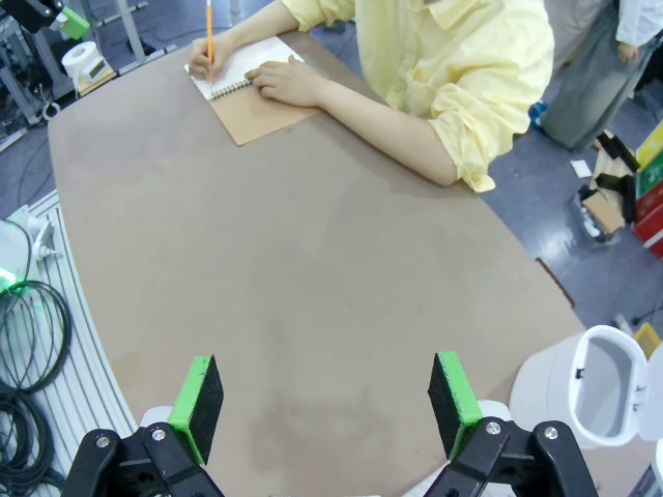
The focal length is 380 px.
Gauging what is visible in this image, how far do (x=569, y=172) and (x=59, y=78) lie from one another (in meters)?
3.05

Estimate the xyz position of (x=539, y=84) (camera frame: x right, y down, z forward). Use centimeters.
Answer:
(32.6, -27.1, 48.6)

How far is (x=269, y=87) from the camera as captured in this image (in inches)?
23.99

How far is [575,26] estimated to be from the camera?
3.792 ft

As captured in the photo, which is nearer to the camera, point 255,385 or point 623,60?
point 255,385

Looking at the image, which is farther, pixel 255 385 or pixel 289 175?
pixel 289 175

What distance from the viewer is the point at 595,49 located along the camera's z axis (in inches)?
48.05

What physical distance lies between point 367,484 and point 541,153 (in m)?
2.08

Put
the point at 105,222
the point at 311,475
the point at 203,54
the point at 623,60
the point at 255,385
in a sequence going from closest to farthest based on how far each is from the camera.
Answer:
the point at 311,475 < the point at 255,385 < the point at 105,222 < the point at 203,54 < the point at 623,60

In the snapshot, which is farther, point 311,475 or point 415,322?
point 415,322

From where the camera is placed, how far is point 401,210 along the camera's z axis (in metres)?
0.55

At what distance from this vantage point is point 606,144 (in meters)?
1.92

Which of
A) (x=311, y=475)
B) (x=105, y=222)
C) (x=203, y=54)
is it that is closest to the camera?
(x=311, y=475)

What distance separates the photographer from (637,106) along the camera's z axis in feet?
7.65

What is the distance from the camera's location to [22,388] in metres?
0.51

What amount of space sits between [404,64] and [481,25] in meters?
0.20

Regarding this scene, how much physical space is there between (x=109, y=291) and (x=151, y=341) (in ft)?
0.34

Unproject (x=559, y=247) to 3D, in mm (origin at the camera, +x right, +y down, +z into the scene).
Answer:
(1125, -44, 1623)

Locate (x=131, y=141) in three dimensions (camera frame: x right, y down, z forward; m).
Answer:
(-0.355, -0.205, 0.583)

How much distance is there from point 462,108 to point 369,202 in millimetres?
204

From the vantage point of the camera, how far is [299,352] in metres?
0.45

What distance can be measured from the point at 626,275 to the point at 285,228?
1.96 meters

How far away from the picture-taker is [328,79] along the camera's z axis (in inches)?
26.27
